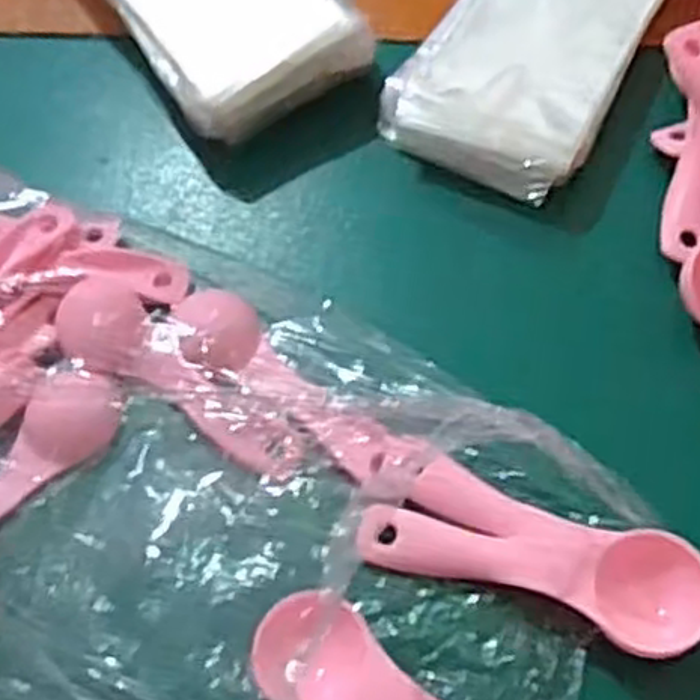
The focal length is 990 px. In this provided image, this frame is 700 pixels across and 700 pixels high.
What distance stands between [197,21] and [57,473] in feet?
0.649

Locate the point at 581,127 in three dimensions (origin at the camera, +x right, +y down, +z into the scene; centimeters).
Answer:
(9.4, -9.1, 39.8)

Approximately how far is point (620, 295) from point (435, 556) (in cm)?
12.6

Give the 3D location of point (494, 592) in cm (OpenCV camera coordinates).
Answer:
(4.8, 7.9, 33.8)

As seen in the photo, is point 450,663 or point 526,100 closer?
point 450,663

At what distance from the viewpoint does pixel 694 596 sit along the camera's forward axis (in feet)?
1.030

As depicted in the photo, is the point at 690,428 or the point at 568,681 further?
the point at 690,428

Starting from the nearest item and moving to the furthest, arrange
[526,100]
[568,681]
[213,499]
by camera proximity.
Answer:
[568,681], [213,499], [526,100]

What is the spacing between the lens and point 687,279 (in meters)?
0.366

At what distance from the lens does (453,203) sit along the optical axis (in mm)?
410

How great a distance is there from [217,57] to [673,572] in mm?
266

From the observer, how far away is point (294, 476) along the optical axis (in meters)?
0.360

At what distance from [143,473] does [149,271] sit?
0.084 metres

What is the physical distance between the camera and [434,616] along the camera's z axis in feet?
1.104

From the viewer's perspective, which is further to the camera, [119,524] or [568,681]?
[119,524]

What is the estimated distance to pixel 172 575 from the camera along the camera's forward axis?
1.151 feet

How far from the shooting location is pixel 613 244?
39.4 cm

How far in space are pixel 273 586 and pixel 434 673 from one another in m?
0.060

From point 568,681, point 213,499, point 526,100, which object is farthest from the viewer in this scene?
point 526,100

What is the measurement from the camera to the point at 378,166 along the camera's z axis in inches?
16.70

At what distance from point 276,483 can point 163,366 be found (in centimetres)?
6.0

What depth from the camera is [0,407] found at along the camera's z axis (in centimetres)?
37.7

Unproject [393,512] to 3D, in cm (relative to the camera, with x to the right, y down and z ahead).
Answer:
(1.5, 5.5, 34.8)
